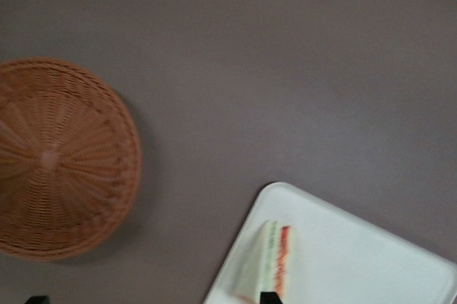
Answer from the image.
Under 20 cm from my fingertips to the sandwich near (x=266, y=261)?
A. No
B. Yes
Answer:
A. No
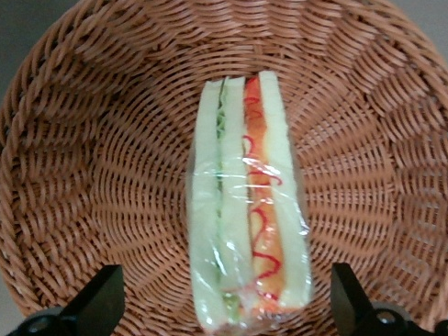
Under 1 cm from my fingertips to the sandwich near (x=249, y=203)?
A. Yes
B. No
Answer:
B. No
